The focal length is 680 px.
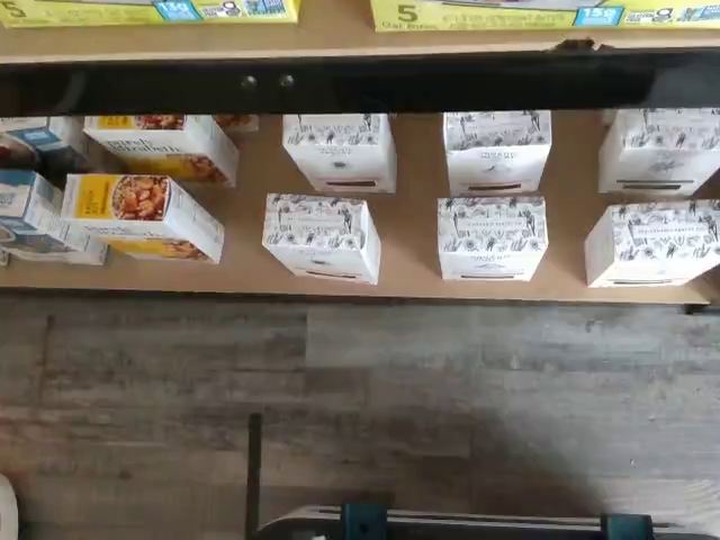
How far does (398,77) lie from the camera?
34.5cm

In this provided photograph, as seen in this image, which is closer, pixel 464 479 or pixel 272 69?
pixel 272 69

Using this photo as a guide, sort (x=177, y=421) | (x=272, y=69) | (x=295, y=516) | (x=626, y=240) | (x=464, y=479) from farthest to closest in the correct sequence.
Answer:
(x=177, y=421) → (x=464, y=479) → (x=626, y=240) → (x=295, y=516) → (x=272, y=69)

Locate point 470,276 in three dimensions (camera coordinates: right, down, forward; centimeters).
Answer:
(13.7, -0.8, 91.6)

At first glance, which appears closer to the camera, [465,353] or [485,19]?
[485,19]

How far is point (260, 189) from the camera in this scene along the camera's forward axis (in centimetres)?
102.9

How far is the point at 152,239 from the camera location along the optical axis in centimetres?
88.9

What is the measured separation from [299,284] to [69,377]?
16.26 inches

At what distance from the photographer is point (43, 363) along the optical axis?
1.091 metres

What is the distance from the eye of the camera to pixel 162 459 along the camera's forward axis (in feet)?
3.385

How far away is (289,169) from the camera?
1.031 meters

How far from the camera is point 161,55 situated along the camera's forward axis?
340 mm

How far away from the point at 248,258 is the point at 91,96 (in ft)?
2.056

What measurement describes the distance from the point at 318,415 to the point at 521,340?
320 millimetres

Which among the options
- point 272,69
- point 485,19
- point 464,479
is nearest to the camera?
point 485,19

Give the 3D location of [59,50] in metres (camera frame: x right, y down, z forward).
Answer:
(-0.158, -0.118, 0.347)

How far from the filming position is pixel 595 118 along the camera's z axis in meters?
0.991

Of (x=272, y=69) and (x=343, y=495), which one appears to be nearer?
(x=272, y=69)

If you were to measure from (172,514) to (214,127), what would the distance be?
0.566 m

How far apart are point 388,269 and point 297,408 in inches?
9.94

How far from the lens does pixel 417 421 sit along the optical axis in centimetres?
99.1

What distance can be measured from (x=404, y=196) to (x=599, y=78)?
67.1cm

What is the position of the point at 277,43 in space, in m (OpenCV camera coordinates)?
(-0.045, -0.116, 0.330)
